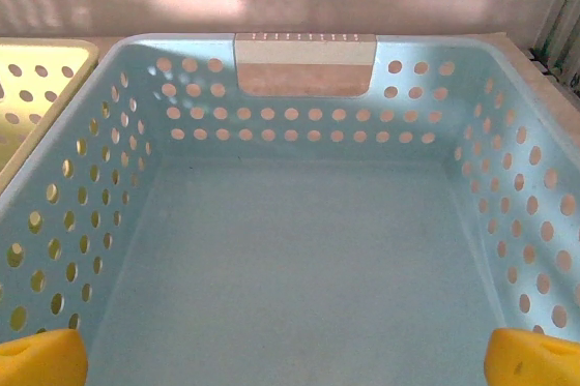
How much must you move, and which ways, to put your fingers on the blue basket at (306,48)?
Right 1.2 cm, up 4.8 cm, forward 17.8 cm
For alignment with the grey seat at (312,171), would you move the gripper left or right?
Grey seat not found
